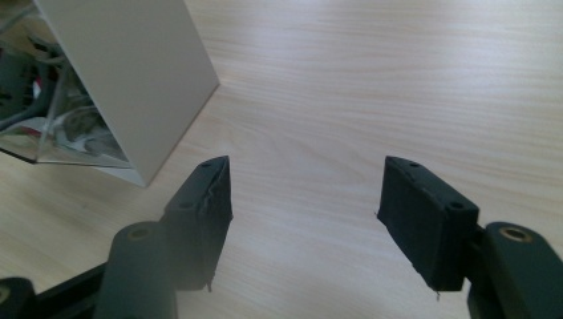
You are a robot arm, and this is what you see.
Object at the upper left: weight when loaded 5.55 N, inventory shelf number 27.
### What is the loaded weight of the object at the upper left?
5.55 N

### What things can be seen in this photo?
A pale box with a clear side and jumbled items inside, a light tabletop, and two dark gripper fingers are in view.

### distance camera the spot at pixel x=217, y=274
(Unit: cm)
18.9 cm

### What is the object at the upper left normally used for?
It is normally used for holding and storing things.

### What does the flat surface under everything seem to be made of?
wood or wood-look laminate

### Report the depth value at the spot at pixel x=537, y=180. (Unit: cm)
18.5 cm

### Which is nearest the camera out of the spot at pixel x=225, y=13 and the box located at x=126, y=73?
the box located at x=126, y=73

